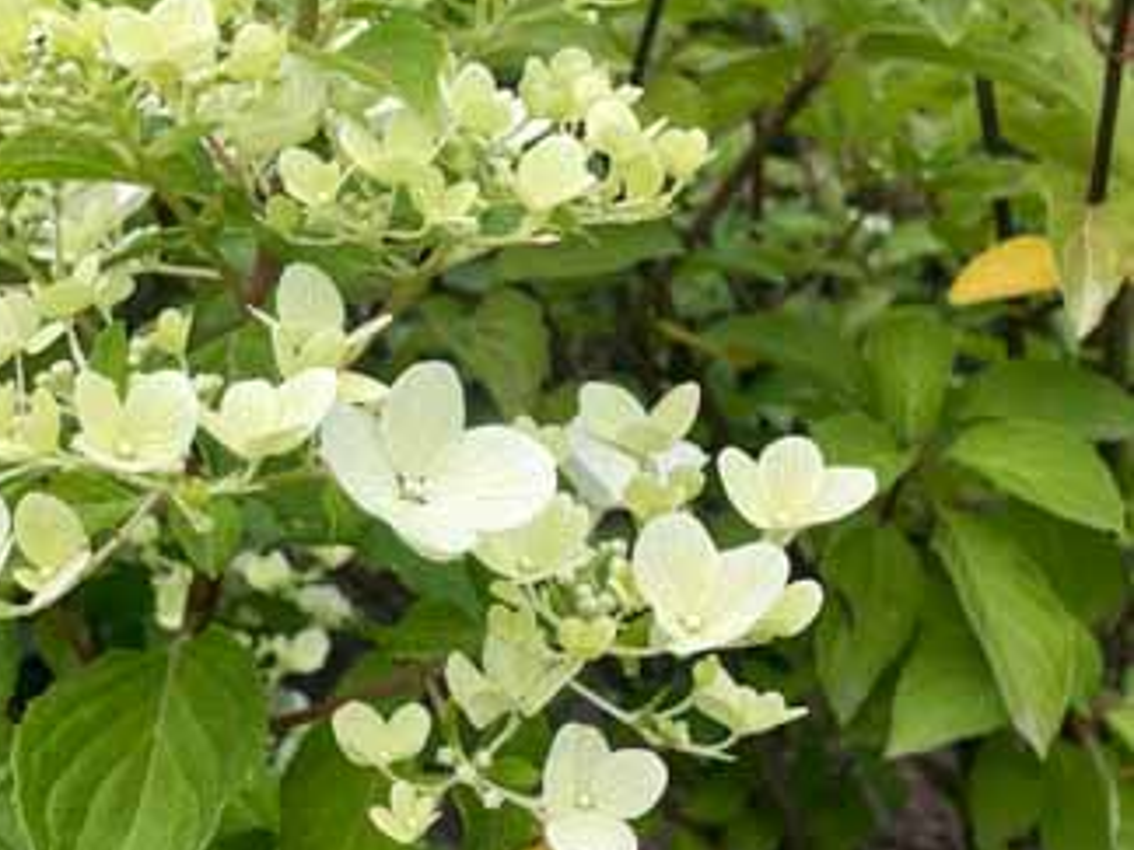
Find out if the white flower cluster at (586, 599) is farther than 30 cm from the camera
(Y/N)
Y
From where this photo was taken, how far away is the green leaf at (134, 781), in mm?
approx. 474 mm
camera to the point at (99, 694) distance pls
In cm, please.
approx. 48.8 cm
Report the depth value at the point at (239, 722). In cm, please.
approx. 48.3 cm
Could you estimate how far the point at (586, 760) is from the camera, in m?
approx. 0.482 m
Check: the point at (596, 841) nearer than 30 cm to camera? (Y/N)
N
